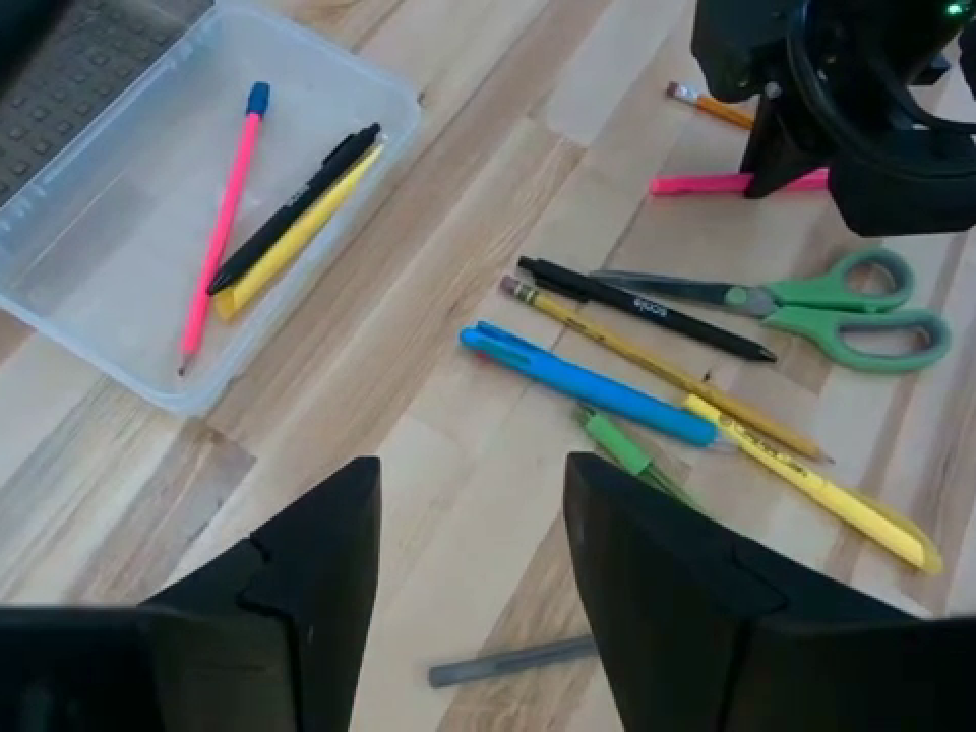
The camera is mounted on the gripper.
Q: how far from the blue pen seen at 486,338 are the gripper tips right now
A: 227 mm
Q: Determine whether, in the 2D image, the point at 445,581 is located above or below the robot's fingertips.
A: below
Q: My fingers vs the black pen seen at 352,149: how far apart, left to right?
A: left 48 mm
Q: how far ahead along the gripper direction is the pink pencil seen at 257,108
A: 305 mm
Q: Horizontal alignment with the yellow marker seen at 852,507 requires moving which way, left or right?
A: right
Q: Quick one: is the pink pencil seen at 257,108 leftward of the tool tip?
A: yep
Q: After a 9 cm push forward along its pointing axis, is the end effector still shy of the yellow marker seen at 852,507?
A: yep
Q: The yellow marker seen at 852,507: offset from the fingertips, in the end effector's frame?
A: right 200 mm; down 114 mm; forward 179 mm
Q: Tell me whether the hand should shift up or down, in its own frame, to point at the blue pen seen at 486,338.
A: down
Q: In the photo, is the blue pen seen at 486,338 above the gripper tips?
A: yep
